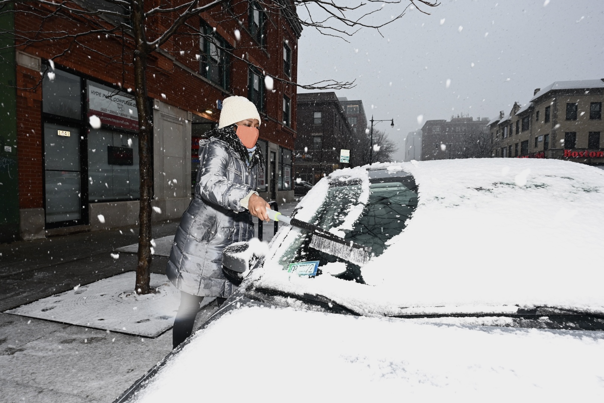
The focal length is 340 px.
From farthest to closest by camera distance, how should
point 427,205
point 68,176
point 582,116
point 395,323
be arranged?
point 582,116
point 68,176
point 427,205
point 395,323

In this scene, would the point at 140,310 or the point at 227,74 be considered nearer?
the point at 140,310

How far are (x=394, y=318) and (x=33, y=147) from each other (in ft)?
28.3

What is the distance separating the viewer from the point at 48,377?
237cm

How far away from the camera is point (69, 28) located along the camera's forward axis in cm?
770

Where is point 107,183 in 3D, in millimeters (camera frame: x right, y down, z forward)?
(-5270, -489, 9102)

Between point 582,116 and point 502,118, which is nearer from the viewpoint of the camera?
point 582,116

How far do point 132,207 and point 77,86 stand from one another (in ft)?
11.1

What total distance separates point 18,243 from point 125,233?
85.6 inches

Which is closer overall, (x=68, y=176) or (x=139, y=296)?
(x=139, y=296)

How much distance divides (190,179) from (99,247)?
19.4 ft

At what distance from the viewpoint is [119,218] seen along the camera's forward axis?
9.27 meters

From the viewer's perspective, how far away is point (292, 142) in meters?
25.2

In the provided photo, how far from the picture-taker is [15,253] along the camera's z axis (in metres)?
5.96

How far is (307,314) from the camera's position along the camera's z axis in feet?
4.27

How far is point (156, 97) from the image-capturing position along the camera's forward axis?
10172 millimetres

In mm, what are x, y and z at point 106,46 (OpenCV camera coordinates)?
(-5017, -3973, 8648)

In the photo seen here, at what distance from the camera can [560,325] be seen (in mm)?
1198

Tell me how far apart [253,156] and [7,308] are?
11.1ft

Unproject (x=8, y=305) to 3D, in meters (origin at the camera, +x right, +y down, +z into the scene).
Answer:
(-3.18, 1.13, 3.64)

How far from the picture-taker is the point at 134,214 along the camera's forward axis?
385 inches

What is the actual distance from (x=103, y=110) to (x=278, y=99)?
13330mm

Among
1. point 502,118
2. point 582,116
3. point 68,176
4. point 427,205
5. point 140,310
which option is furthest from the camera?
point 502,118
